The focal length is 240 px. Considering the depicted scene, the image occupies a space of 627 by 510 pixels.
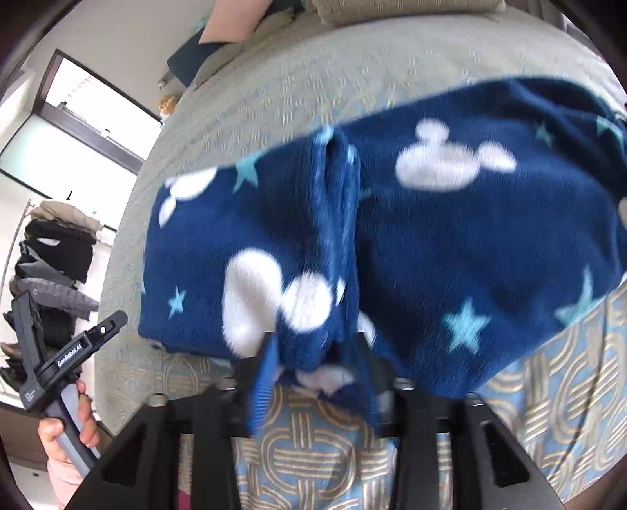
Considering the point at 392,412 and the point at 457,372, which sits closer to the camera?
the point at 392,412

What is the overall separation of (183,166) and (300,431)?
1.945ft

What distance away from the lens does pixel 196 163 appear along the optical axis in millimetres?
442

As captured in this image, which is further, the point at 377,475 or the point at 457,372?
the point at 377,475

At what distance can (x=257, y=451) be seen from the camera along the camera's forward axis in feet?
0.575

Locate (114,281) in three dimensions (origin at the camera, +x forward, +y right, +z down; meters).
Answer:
(0.525, -0.594, 0.017)

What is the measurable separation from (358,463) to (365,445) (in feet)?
0.056

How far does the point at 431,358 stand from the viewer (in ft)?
0.357

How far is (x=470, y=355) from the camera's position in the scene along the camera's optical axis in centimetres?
10.0

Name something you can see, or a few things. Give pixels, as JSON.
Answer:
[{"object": "clothes rack", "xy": [51, 267]}, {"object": "pants", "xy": [451, 235]}]

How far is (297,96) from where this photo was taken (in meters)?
0.347

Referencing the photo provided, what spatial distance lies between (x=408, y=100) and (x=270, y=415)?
1.266 ft

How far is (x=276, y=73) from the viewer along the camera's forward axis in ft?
1.466

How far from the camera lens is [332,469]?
14.3cm

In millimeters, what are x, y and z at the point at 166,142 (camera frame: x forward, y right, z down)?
(715, -598, -532)

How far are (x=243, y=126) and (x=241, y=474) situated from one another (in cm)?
54.9

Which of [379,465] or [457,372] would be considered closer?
[457,372]

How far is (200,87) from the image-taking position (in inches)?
36.01
